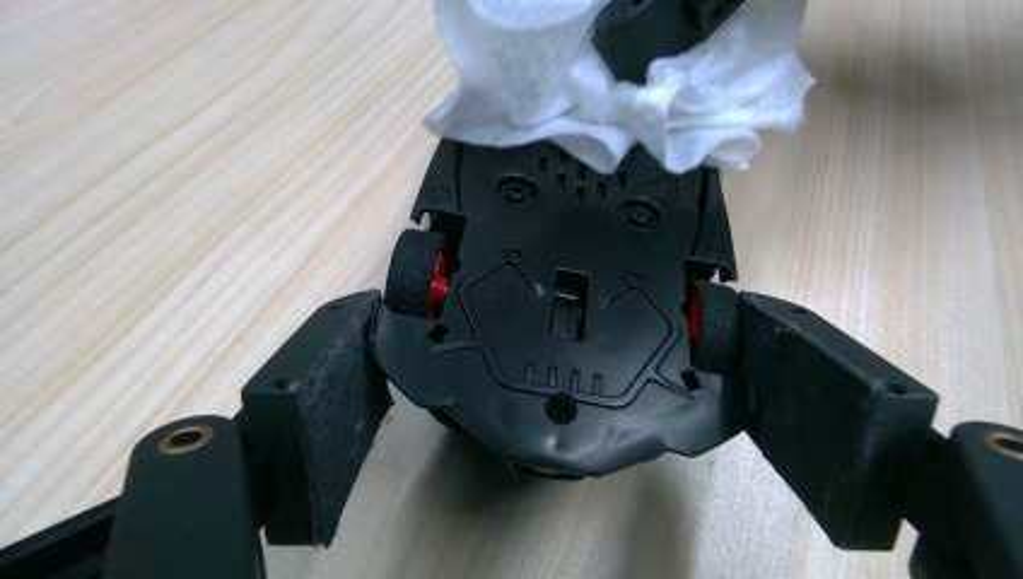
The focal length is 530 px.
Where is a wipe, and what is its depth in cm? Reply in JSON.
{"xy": [539, 92], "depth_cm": 10.9}
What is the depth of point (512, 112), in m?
0.110
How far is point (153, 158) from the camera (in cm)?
17.7
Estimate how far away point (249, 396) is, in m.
0.063
